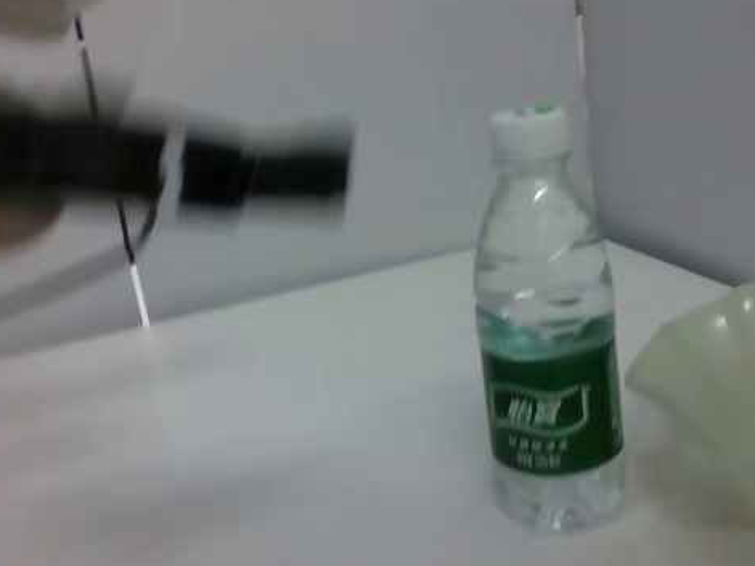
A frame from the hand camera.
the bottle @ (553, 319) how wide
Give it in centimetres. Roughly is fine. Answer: ~6 cm
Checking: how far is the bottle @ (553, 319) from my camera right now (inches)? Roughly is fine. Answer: ~16 in
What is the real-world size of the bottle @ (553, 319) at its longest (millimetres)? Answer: ~183 mm
